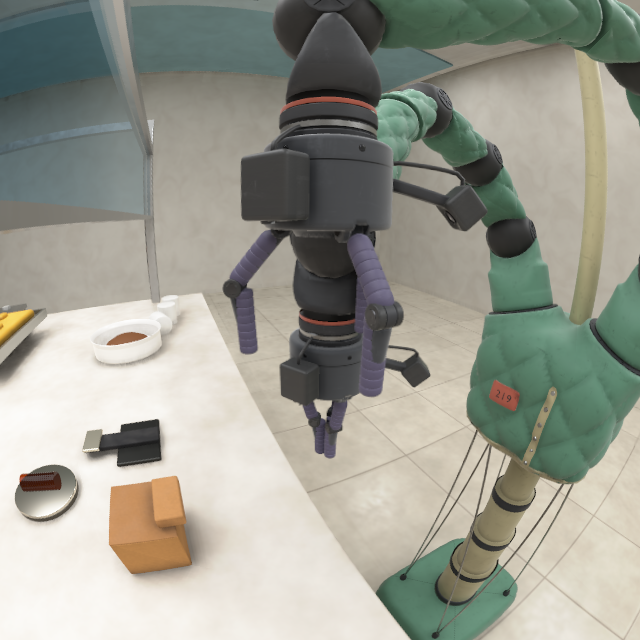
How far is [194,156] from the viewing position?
200.21 inches

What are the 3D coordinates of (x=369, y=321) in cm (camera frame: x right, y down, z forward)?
(2.5, 0.1, 16.4)

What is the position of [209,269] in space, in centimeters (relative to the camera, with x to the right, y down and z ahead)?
(-207.9, -95.0, 586.5)

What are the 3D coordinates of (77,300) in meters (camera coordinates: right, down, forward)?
(-4.460, -0.359, 4.860)

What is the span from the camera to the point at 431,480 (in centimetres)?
173.7

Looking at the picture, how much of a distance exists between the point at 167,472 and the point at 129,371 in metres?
0.61

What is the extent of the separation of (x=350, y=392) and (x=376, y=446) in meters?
1.96

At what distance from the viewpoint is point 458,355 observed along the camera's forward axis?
11.311 ft

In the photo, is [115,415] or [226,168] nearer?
[115,415]

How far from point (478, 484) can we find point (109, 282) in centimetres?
612.0

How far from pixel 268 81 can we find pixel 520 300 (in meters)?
6.63

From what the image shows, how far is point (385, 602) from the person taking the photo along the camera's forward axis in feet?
2.96

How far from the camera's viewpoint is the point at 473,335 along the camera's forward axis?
4.03m

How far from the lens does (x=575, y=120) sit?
2.78 meters

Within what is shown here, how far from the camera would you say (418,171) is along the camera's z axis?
577.7 cm

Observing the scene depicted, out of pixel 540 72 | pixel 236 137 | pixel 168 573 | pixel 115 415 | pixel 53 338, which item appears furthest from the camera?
pixel 236 137

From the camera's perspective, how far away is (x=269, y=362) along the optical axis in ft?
10.77

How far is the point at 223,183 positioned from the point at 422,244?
13.010 feet

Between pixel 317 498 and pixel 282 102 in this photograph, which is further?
pixel 282 102

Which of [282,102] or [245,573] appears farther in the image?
[282,102]

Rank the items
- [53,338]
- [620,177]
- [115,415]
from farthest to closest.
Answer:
[620,177] → [53,338] → [115,415]

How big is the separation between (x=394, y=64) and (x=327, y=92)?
6.20m

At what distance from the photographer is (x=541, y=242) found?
3.78 m
